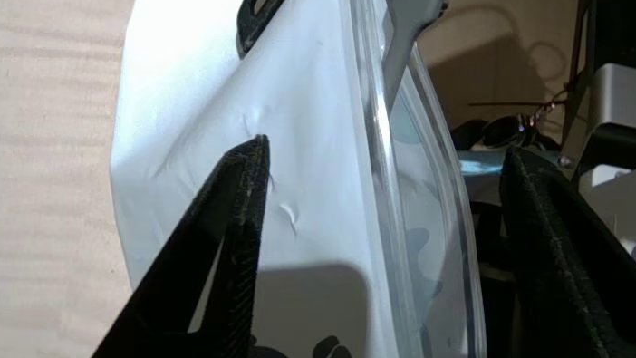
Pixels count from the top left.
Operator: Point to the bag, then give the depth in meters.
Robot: (319, 207), 0.136m
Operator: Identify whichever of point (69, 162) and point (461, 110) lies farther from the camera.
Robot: Point (461, 110)
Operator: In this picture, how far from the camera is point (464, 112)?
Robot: 1.113m
